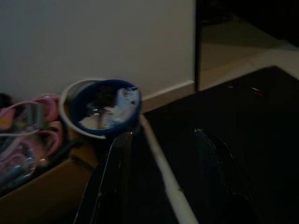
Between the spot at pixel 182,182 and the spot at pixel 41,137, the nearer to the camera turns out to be the spot at pixel 41,137.
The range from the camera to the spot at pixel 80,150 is 652 millimeters.
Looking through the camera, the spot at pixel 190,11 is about 814 millimeters away.
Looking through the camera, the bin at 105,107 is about 811 millimeters away.
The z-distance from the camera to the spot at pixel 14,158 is 607 millimeters.
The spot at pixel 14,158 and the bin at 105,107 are 358 millimeters apart.
